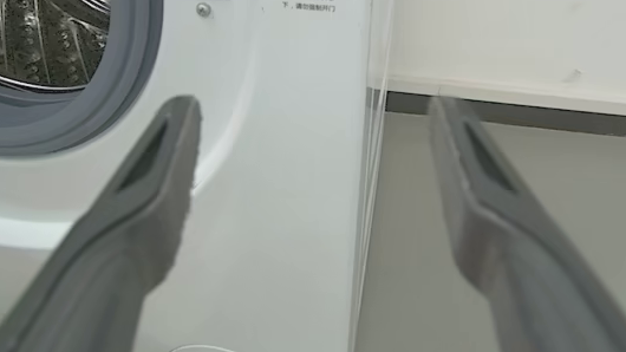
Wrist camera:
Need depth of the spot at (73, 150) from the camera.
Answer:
roughly 17.7 in
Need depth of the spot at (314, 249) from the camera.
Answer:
roughly 17.2 in
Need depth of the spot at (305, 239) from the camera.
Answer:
roughly 17.0 in
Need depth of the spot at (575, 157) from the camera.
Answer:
roughly 38.1 in
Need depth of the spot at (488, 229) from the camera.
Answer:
roughly 3.5 in
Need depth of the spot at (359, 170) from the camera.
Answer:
roughly 15.1 in
